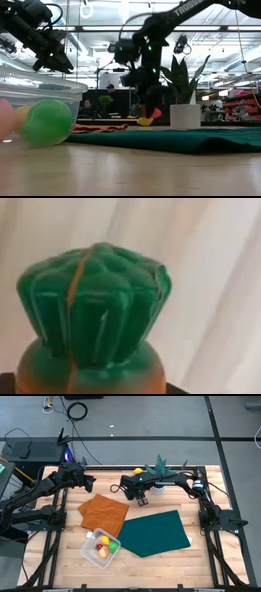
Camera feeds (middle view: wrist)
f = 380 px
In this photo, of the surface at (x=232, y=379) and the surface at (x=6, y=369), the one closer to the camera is the surface at (x=6, y=369).
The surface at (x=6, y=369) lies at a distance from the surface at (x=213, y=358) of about 0.091m.
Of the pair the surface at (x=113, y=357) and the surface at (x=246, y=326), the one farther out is the surface at (x=246, y=326).
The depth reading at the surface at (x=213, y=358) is 0.175m.
